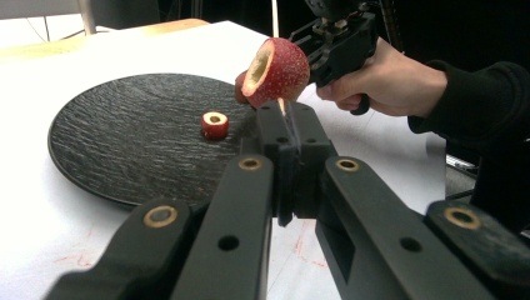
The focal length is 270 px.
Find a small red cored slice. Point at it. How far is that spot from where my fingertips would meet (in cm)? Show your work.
Where the fingertips would meet: at (276, 138), depth: about 10.8 cm
Small red cored slice: at (214, 125), depth: about 26.6 cm
Forward = object depth - fingertip depth = 26.6 - 10.8 = 15.8 cm
Right of the fingertips: about -5.4 cm
Down from the fingertips: about -1.9 cm
Straight-line distance = sqrt(forward^2 + right^2 + down^2) = sqrt(15.8^2 + (-5.4)^2 + (-1.9)^2) = 16.8 cm
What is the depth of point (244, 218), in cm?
6.0
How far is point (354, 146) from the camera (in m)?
0.33
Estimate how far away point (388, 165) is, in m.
0.31
